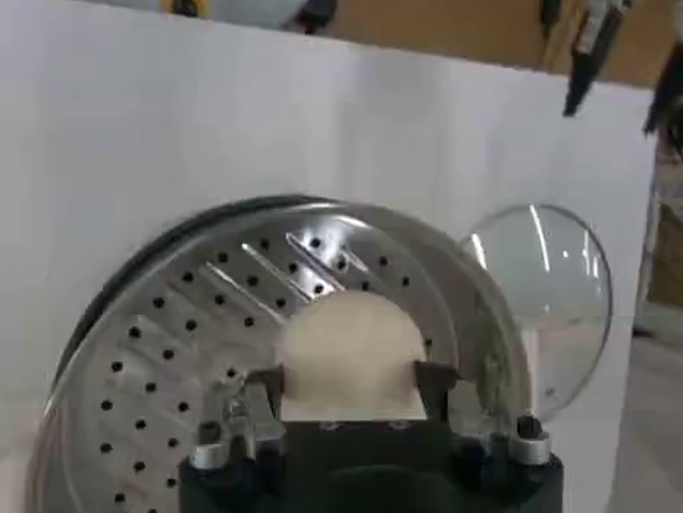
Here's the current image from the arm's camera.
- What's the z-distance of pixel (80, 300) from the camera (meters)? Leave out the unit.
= 0.403
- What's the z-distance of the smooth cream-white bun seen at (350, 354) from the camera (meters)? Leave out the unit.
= 0.196
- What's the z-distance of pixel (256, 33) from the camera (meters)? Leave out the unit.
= 0.437
